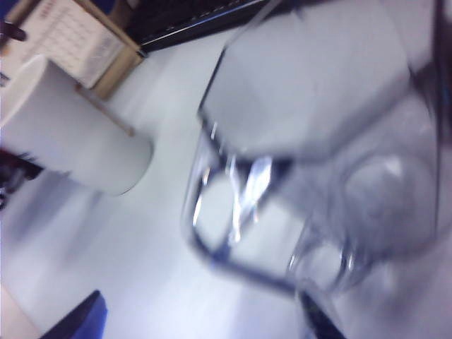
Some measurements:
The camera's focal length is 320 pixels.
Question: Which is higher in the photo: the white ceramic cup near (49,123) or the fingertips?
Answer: the white ceramic cup near (49,123)

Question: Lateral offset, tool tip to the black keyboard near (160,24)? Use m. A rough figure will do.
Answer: 0.09 metres to the left

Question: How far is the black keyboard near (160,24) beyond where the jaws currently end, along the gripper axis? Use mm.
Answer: approximately 398 millimetres

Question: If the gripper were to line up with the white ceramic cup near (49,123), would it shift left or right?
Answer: left

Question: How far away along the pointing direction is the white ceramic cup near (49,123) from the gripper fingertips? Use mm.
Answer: approximately 163 millimetres

